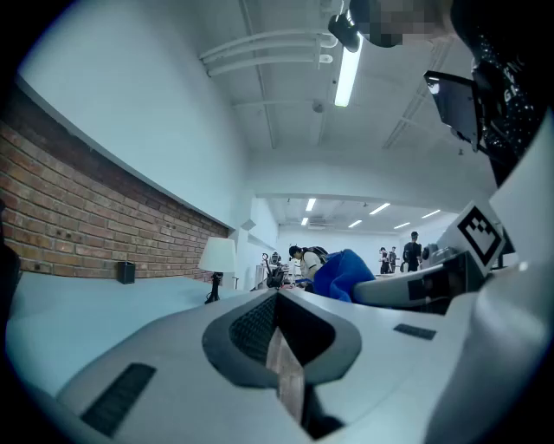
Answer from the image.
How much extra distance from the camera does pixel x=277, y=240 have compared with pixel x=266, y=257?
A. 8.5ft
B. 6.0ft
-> A
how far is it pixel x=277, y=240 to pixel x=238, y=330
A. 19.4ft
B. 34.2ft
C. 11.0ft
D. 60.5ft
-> A
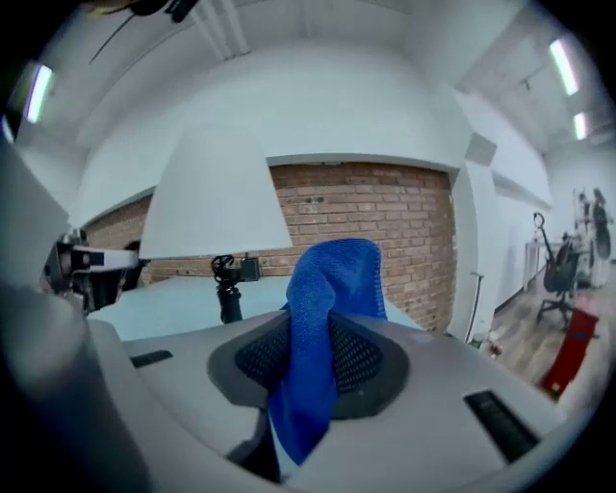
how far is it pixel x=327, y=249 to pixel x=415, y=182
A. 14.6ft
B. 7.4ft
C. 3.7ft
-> C
